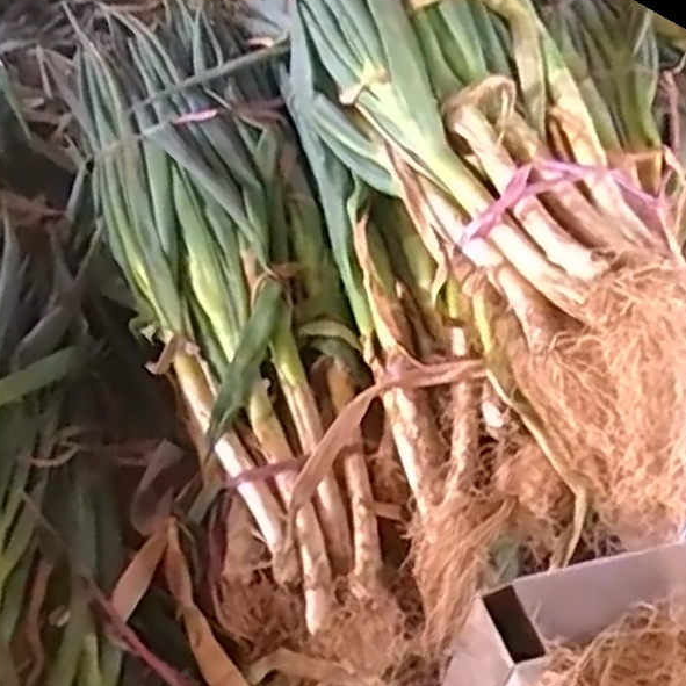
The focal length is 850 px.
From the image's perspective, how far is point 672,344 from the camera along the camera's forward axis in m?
0.714

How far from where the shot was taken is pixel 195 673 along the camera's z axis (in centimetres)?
75.6

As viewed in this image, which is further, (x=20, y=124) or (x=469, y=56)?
(x=20, y=124)

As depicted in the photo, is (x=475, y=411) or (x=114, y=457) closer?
(x=475, y=411)

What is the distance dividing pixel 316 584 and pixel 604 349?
12.82 inches

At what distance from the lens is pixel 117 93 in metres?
1.284

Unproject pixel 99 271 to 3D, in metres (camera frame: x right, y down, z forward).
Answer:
(-0.352, -0.104, 1.220)

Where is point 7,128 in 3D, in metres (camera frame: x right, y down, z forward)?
(-0.555, -0.355, 1.398)

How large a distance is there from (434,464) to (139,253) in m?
0.508

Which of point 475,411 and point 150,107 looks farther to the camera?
point 150,107

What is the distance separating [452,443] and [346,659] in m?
0.214

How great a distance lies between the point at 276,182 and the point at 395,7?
0.254 metres

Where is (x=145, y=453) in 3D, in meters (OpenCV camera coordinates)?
(-0.235, 0.131, 1.000)

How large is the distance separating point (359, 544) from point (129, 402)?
1.308ft

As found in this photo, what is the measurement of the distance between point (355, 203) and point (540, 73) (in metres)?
0.241

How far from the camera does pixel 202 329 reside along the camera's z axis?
0.954 meters

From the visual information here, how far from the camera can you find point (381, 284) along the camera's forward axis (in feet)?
2.907

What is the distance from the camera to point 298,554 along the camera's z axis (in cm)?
78.4

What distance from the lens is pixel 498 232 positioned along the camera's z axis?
0.814 m

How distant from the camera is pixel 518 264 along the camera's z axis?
78.8 cm

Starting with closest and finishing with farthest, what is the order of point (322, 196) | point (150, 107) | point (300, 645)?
1. point (300, 645)
2. point (322, 196)
3. point (150, 107)

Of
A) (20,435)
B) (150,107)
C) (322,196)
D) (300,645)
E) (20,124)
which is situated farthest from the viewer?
(20,124)

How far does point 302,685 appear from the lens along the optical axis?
742 millimetres
